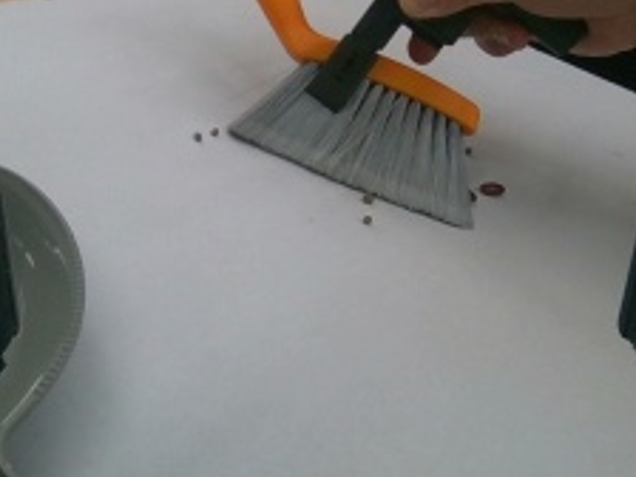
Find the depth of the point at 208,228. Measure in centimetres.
28.4 cm.

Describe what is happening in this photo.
A brush with an orange frame and grey bristles is resting on a plain white surface, with a few small dark bits scattered around it. A hand and some dark gripper parts are at the top right, near the brush. Part of a rounded grey-green object with a ridged rim shows at the left edge.

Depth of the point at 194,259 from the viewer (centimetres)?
26.6 cm.

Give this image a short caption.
Orange brush among small crumbs on white

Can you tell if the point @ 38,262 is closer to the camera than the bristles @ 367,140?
Yep.

